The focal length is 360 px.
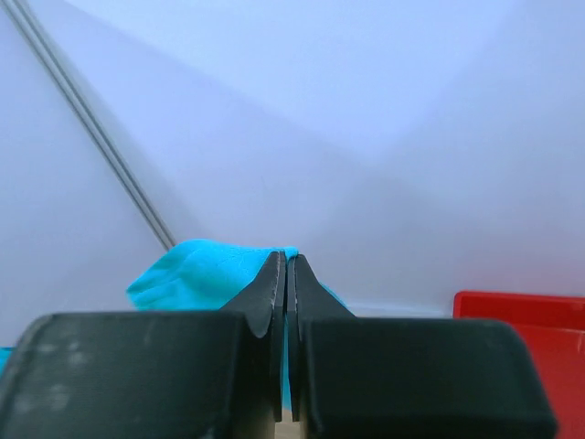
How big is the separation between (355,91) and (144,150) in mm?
530

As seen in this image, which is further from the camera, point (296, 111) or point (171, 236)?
point (171, 236)

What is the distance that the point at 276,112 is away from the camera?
64.9 centimetres

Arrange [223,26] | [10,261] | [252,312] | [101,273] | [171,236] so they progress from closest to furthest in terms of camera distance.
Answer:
[252,312] < [223,26] < [10,261] < [101,273] < [171,236]

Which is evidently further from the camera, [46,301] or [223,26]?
[46,301]

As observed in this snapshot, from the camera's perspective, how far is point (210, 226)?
927mm

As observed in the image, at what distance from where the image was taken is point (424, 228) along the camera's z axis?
68.1 centimetres

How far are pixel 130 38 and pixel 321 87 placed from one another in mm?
384

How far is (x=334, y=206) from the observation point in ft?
2.400

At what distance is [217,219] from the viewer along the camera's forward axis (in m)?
0.901

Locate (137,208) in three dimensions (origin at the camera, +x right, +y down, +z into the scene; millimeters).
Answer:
(-418, -27, 952)

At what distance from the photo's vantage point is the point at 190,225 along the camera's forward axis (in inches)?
37.80

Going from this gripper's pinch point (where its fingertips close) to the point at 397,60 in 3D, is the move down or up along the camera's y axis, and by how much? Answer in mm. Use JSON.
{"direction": "up", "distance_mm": 249}

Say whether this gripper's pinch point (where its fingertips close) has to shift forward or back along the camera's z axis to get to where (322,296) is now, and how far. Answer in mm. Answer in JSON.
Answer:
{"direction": "back", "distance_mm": 55}

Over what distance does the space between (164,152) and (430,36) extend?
1.968ft

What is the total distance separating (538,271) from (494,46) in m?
0.410

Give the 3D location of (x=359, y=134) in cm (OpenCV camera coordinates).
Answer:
(11.3, -14.4, 61.4)

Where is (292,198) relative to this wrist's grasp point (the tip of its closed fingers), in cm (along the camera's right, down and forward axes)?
(0.1, -6.2, 61.1)

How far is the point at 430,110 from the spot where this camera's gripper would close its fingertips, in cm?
48.5

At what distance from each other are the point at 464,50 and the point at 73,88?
2.601 ft

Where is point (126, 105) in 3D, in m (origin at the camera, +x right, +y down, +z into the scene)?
(-0.367, -0.248, 0.779)

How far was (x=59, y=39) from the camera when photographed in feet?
2.410

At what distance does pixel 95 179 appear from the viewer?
854 mm

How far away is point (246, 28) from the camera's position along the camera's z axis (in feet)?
1.889

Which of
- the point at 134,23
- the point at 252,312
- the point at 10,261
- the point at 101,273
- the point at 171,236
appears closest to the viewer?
the point at 252,312

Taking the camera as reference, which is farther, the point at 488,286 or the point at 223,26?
the point at 488,286

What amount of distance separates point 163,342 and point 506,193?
0.655 metres
